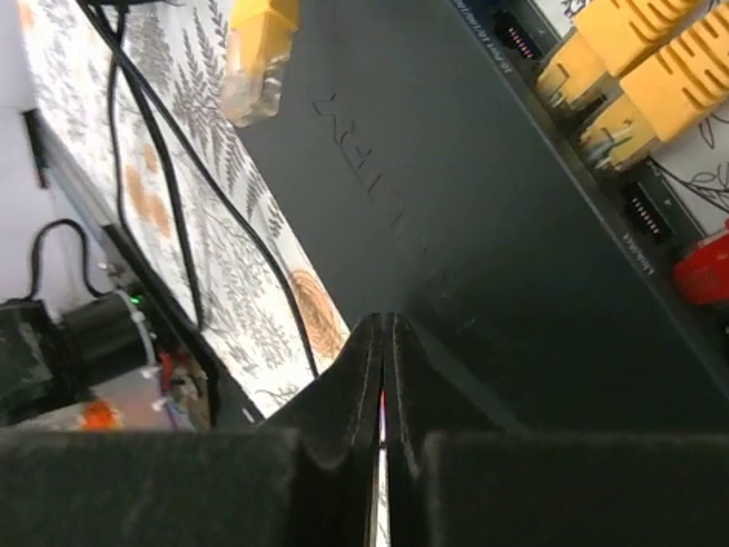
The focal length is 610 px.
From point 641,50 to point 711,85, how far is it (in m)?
0.01

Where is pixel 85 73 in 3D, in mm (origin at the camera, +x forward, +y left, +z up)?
(424, 195, 140)

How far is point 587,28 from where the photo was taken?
3.98 inches

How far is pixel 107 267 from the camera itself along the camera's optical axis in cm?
54.8

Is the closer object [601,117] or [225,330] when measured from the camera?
[601,117]

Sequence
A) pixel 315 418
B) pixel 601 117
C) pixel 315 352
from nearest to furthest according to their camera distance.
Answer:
pixel 315 418 → pixel 601 117 → pixel 315 352

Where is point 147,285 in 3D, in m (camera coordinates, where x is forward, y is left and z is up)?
(0.461, 0.163, -0.009)

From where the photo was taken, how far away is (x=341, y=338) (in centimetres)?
24.9

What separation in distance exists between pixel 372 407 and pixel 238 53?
8.0 cm

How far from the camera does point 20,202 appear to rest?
2.219 feet

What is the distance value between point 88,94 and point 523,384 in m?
0.41

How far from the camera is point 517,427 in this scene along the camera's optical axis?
140 mm

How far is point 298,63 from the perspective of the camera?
163mm

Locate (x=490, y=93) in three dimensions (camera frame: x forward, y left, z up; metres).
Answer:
(0.113, -0.024, 0.034)

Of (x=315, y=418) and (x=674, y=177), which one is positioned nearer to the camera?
(x=315, y=418)

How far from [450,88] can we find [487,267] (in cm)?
3.9

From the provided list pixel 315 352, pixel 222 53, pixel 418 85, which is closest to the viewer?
pixel 418 85

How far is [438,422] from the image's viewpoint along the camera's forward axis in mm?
83

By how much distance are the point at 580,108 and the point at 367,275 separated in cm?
7.7

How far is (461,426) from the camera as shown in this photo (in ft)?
0.27

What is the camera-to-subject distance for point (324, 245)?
0.18 meters

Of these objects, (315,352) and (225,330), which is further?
(225,330)

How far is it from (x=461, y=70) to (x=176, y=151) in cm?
24.5
